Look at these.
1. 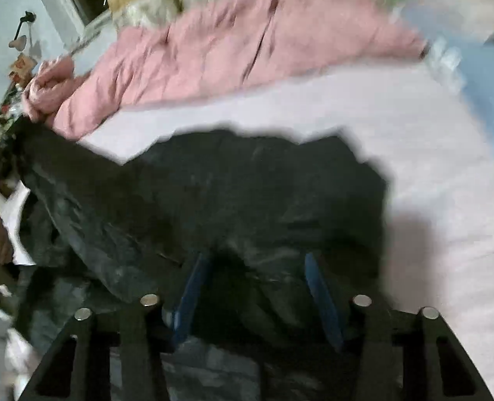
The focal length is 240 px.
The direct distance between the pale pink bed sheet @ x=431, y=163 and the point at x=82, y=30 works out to 79.8in.
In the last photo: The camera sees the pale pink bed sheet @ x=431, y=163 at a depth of 9.3in.
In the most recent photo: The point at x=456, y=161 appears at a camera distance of 8.9in.
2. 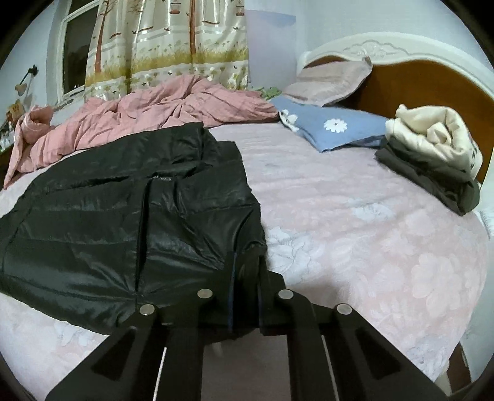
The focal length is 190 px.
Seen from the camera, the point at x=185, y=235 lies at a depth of 6.2in.
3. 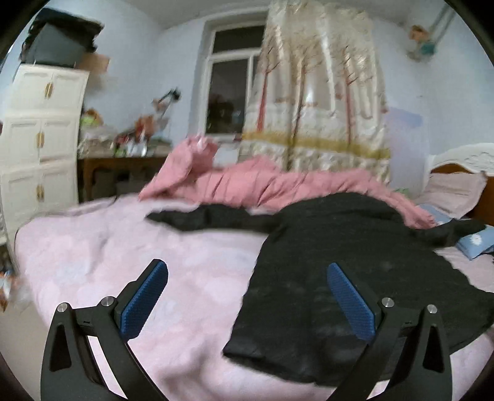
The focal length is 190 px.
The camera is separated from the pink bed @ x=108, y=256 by 12.2in.
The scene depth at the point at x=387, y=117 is 42.7in.
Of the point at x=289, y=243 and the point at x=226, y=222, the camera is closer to the point at x=289, y=243.
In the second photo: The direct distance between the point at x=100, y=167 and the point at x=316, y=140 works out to 19.2in.
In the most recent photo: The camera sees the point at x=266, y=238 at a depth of 19.9in.
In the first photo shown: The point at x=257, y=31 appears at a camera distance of 18.3in.
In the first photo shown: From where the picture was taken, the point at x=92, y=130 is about 25.4in away.
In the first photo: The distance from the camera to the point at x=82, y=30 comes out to 42.0in.
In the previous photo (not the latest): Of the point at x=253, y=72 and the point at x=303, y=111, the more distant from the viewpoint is the point at x=253, y=72.
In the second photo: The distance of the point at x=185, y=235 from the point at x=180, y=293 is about 2.1in.
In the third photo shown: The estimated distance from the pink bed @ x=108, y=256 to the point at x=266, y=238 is 15.5in.
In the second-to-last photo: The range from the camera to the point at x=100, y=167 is 10.3in.
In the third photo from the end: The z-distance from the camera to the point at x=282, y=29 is 16.8in.
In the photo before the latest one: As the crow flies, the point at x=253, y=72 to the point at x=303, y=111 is 34.5in.
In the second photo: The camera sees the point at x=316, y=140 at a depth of 17.5in.
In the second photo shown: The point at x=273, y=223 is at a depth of 7.9in.
